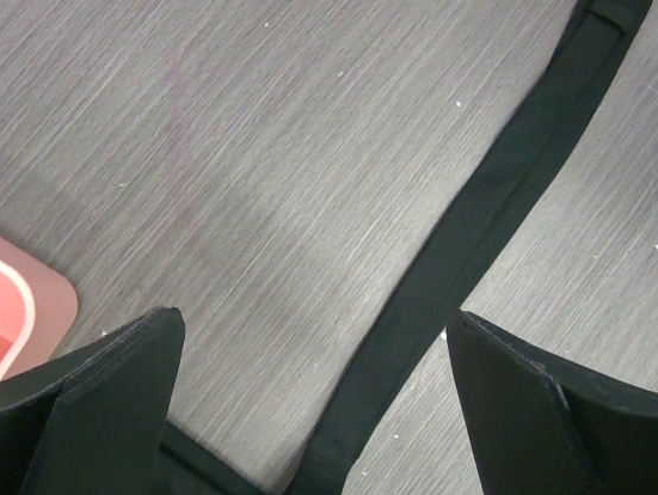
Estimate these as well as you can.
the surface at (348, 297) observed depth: 13.3 in
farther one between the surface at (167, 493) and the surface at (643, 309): the surface at (643, 309)
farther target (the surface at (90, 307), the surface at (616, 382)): the surface at (90, 307)
